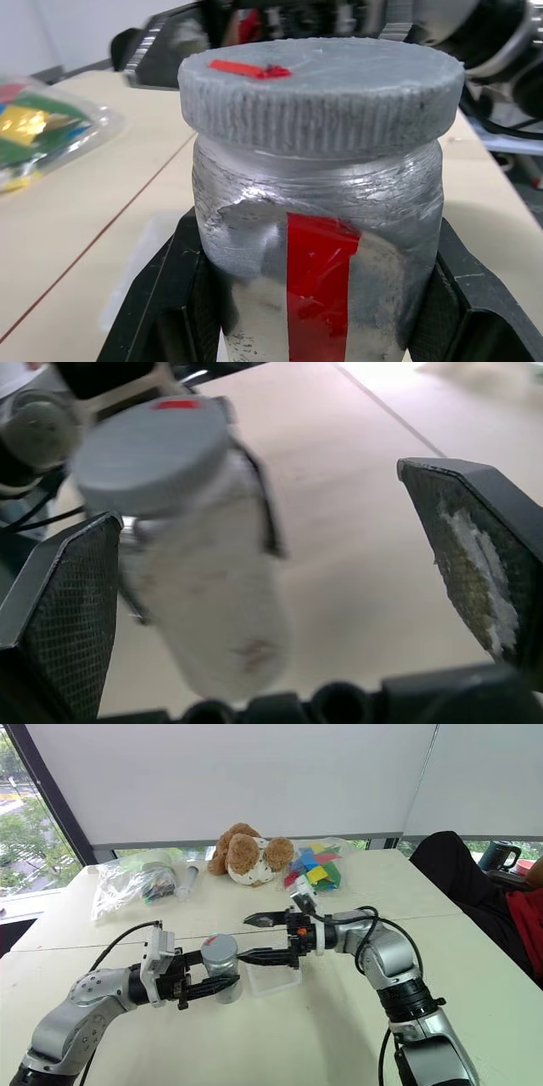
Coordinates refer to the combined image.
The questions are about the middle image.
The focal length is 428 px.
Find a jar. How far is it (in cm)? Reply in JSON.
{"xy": [200, 579], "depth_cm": 12.9}
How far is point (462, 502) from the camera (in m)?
0.07
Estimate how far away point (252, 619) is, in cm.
15.0
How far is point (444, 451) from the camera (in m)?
0.39
